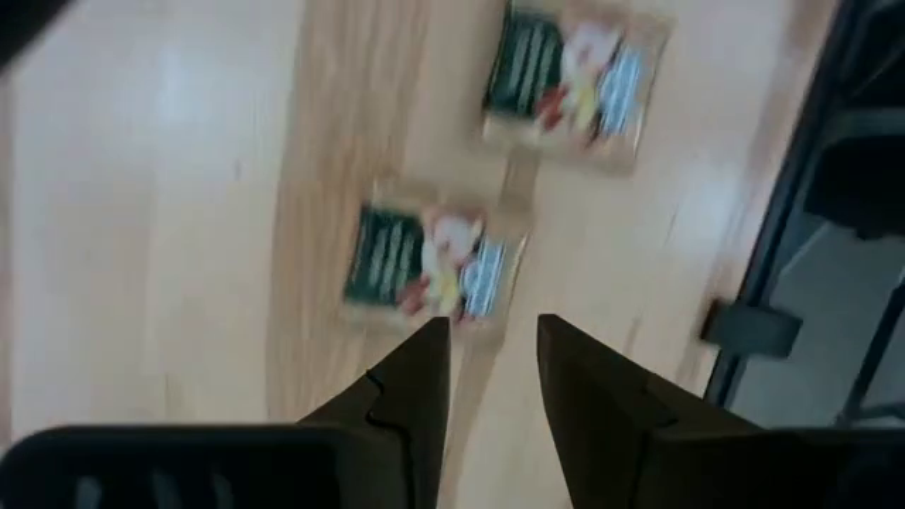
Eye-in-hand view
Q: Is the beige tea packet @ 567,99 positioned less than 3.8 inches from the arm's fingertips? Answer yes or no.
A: no
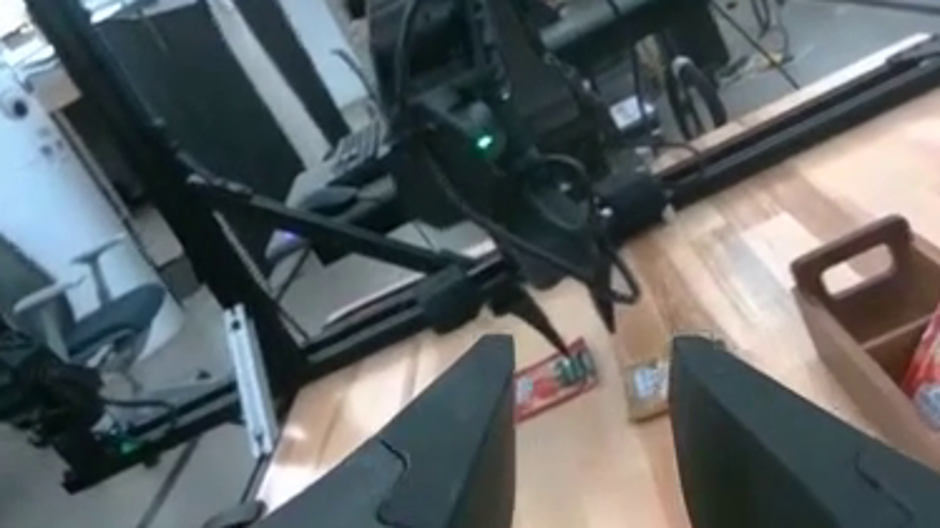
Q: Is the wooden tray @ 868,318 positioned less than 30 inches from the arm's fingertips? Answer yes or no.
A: yes
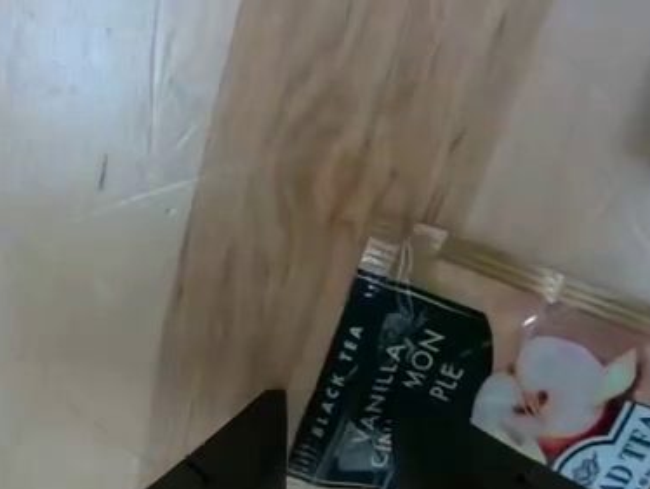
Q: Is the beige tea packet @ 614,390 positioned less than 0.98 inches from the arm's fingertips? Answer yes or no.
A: no
